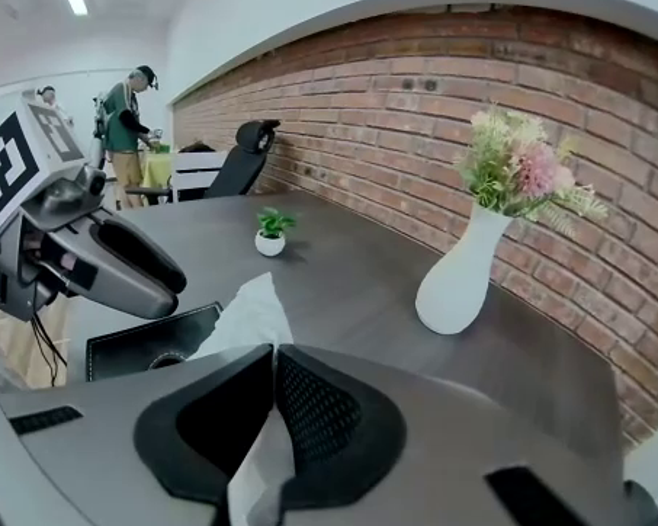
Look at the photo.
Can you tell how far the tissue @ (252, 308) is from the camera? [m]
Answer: 0.123 m
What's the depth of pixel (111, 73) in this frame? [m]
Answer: 1.500 m
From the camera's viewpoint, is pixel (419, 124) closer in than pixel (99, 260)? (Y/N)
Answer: N
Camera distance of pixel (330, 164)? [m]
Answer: 0.823 m
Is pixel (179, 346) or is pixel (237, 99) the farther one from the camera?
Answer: pixel (237, 99)
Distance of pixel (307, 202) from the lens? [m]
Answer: 0.808 m
